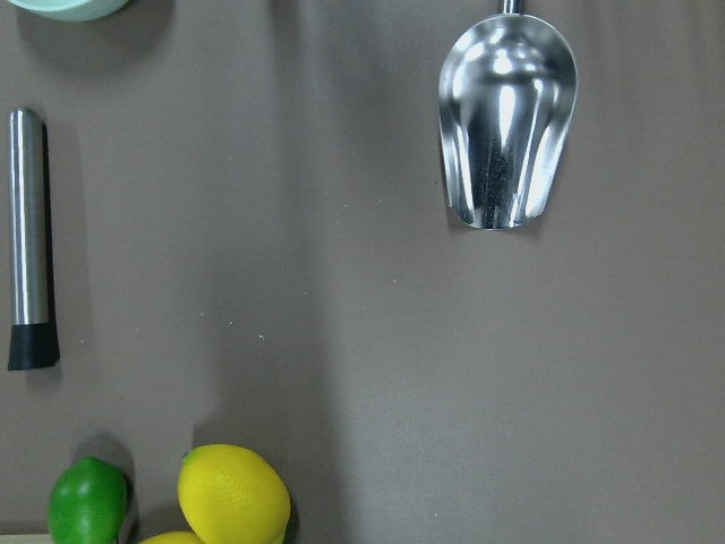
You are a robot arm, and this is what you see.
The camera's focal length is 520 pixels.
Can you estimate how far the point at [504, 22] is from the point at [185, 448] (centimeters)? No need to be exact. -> 40
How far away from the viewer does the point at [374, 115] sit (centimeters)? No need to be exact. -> 41
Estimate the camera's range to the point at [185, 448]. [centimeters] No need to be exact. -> 42
